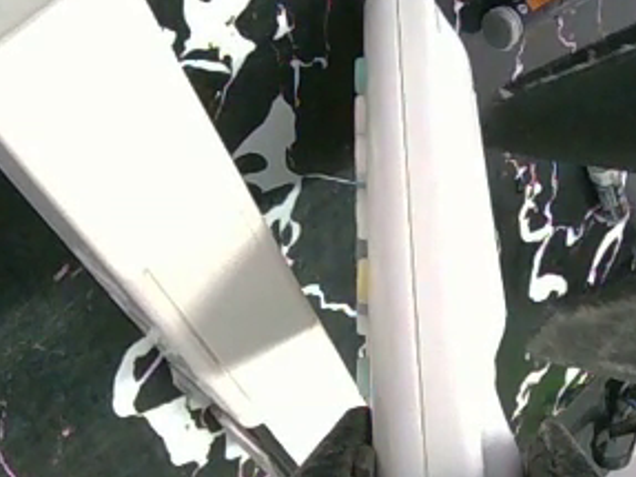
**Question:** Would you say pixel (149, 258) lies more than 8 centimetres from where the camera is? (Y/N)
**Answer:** Y

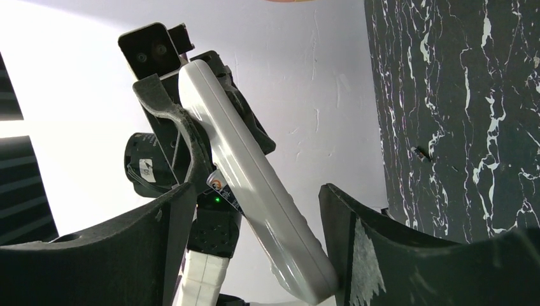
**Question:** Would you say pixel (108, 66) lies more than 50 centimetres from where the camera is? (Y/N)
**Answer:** Y

